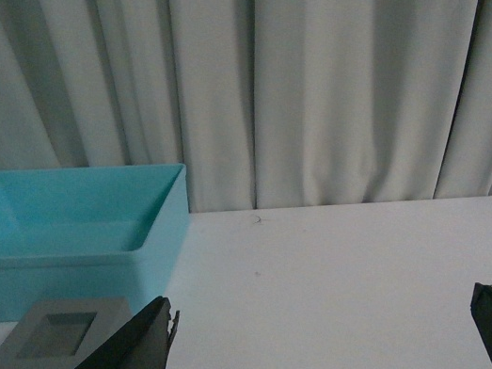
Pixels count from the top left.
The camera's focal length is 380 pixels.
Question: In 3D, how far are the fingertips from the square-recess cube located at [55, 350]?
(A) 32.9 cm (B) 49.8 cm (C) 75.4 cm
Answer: A

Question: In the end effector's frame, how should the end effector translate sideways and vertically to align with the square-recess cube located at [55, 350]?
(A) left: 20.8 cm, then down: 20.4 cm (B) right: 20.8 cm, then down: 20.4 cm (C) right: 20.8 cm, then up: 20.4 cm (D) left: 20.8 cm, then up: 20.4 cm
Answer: A

